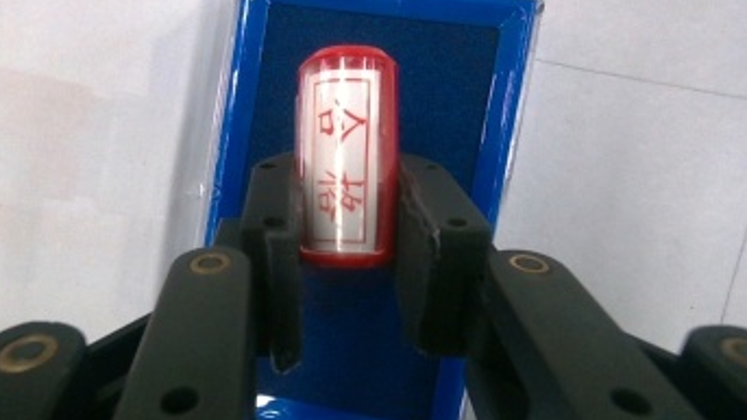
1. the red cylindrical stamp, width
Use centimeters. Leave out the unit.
2
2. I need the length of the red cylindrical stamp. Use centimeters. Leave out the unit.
5
